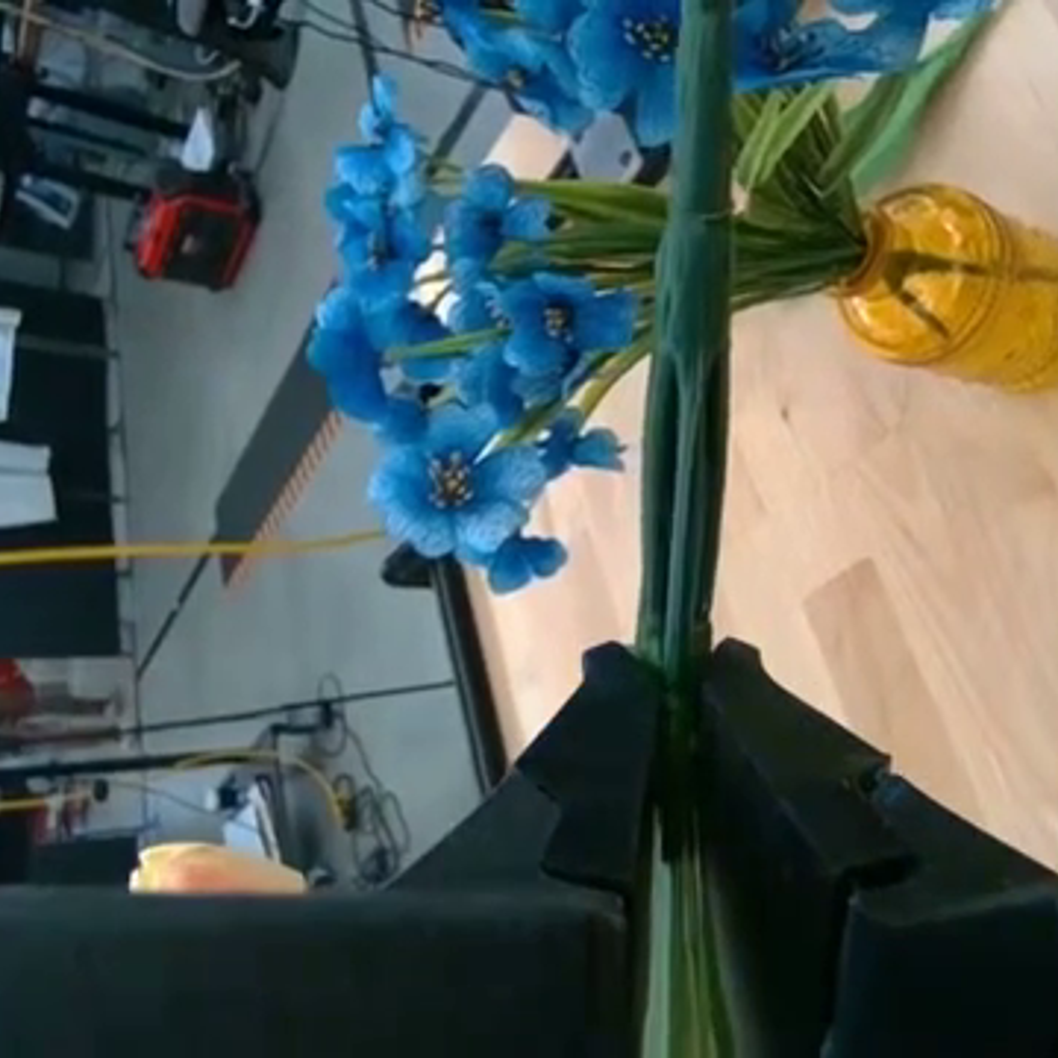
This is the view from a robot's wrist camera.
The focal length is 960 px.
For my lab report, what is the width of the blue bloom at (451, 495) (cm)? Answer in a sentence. I'd estimate 3.1 centimetres.
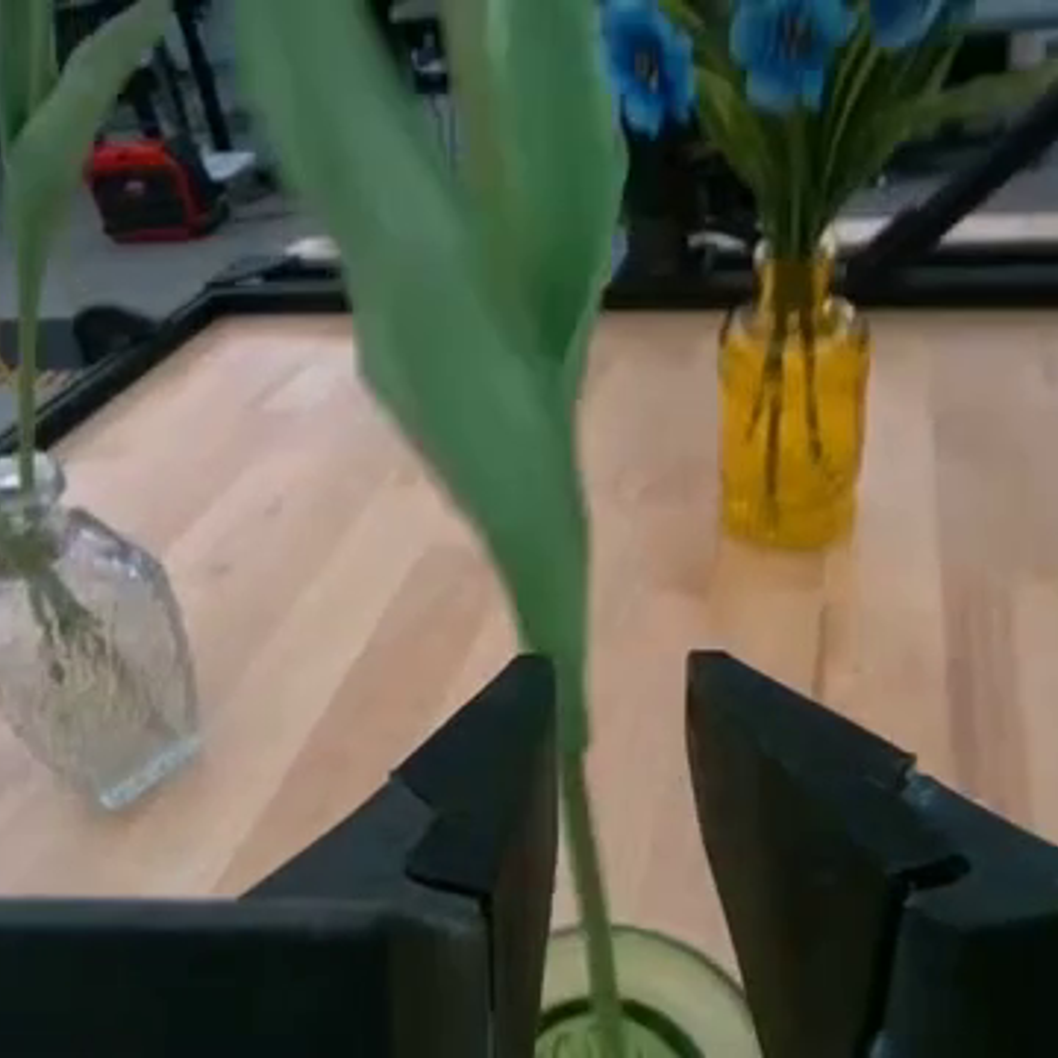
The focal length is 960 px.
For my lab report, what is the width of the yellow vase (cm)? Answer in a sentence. I'd estimate 6.0 centimetres.
